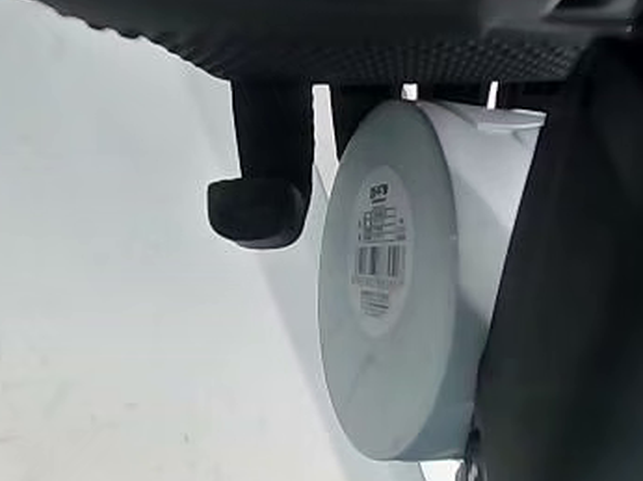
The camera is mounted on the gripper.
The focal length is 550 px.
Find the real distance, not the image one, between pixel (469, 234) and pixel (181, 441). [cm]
34.1 cm
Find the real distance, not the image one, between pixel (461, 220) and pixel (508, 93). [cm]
4.4 cm
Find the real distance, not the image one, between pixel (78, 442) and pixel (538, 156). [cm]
39.9 cm
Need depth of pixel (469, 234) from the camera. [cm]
7.6 cm
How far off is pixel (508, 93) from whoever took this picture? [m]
0.108 m
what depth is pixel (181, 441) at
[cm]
37.2 cm
